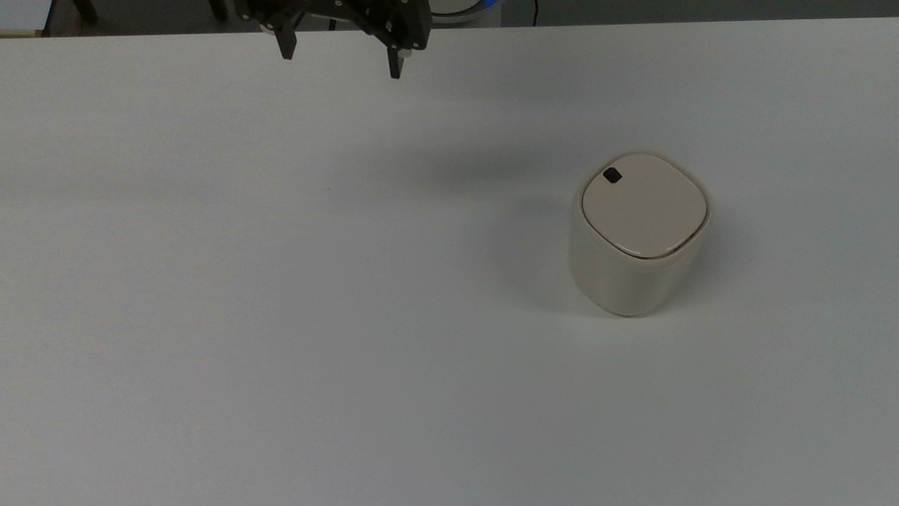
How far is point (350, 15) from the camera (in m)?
0.612
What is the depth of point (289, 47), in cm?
67.9
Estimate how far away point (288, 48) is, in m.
0.679
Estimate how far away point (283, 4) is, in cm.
61.4
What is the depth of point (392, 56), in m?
0.658
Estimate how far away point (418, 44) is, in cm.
63.6
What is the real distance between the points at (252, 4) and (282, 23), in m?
0.029
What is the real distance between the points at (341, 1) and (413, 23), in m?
0.055
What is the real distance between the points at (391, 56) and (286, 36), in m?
0.091
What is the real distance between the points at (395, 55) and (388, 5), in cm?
4.0
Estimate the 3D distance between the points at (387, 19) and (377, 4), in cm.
1.6
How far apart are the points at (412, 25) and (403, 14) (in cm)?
1.3
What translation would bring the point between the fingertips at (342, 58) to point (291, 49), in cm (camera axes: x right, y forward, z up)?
-4.3, -0.3, 0.7
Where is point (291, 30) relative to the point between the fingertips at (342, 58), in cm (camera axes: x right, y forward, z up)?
-4.0, -1.2, 2.0
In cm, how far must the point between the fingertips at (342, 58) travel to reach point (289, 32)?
4.7
